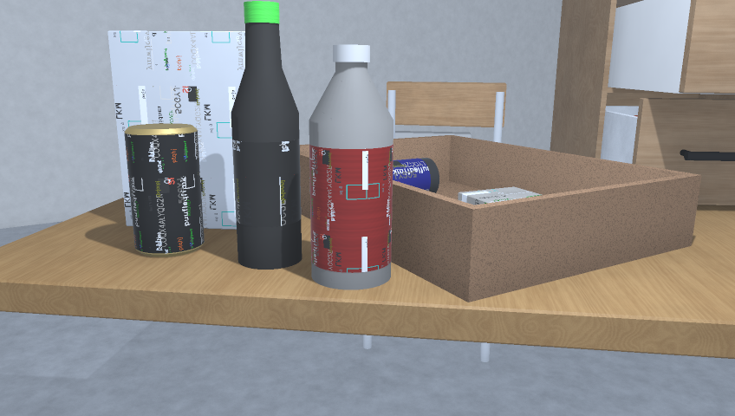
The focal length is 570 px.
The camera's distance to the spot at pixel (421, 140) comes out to 87.3 centimeters.
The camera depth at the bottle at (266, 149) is 49.2 centimeters.
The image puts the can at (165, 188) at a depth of 53.1 centimeters.
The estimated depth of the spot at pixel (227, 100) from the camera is 61.0 centimeters.
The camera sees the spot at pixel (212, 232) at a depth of 63.2 centimeters.
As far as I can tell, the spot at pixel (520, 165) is 77.8 centimeters from the camera.
